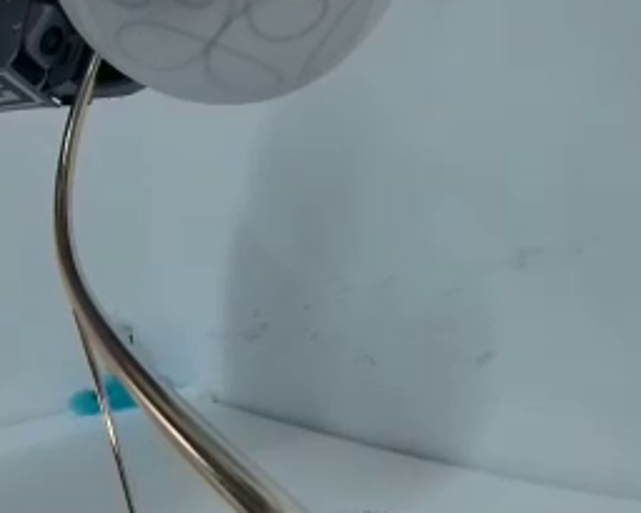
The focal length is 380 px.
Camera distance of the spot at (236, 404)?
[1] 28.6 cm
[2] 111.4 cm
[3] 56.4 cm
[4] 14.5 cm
[3] 56.4 cm
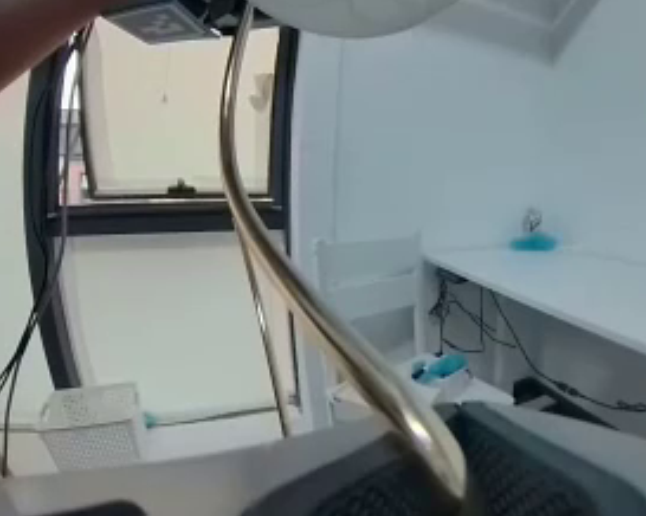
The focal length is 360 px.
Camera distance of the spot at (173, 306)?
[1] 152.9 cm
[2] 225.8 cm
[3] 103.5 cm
[1] 152.9 cm
